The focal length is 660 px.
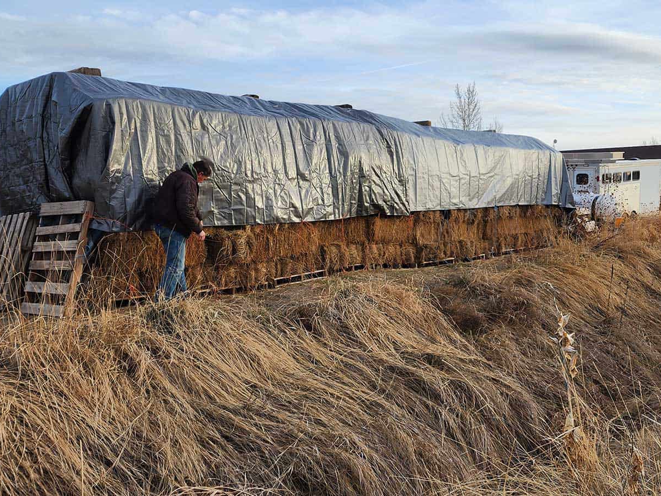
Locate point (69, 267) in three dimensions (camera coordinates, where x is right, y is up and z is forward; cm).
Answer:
(-260, -20, 654)

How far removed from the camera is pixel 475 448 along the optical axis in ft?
16.8

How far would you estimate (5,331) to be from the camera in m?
4.99

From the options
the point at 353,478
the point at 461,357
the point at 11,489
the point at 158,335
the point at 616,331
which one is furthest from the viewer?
the point at 616,331

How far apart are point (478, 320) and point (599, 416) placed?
1.89 metres

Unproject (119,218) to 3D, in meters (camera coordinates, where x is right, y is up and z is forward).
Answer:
(-2.23, 0.31, 6.94)

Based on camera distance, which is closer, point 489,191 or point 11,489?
point 11,489

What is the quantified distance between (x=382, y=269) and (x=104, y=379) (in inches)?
244

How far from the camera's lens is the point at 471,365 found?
6.26 metres

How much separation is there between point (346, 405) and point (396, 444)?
520mm

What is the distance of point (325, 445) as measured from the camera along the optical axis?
454cm

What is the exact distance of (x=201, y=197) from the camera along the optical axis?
7.76 meters

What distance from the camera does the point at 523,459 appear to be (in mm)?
5325

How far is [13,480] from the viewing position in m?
3.75

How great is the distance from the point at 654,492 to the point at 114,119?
592cm

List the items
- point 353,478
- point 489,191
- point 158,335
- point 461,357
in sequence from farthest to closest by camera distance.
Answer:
1. point 489,191
2. point 461,357
3. point 158,335
4. point 353,478

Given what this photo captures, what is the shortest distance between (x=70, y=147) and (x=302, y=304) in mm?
3033

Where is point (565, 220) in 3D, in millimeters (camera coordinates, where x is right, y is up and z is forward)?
(5397, 640, 14999)

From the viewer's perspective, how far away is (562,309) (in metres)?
8.46

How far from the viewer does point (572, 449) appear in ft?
13.5

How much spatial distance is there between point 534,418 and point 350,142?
5.43 metres

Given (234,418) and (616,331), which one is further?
(616,331)

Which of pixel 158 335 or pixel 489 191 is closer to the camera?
pixel 158 335
